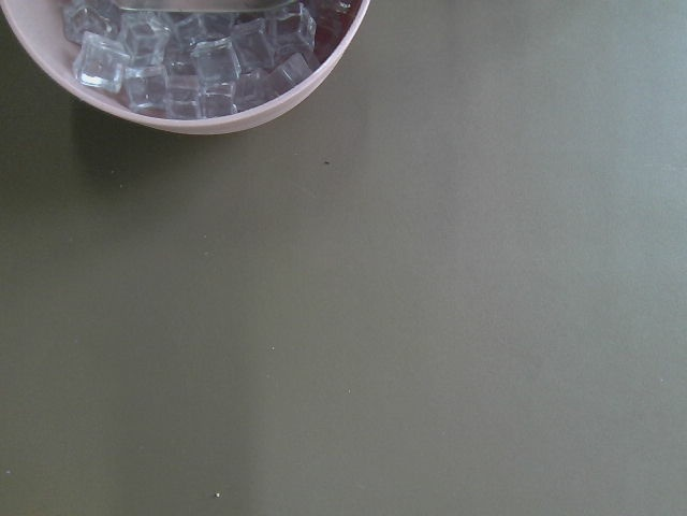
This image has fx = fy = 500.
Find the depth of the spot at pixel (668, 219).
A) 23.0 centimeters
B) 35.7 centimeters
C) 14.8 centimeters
B
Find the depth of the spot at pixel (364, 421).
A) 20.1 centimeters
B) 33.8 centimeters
B
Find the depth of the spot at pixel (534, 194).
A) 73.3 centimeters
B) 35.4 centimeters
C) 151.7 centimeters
B
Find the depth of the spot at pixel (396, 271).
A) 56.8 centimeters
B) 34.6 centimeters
B
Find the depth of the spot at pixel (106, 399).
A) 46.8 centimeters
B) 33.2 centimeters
B
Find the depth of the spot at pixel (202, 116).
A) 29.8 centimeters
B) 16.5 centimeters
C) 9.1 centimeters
A
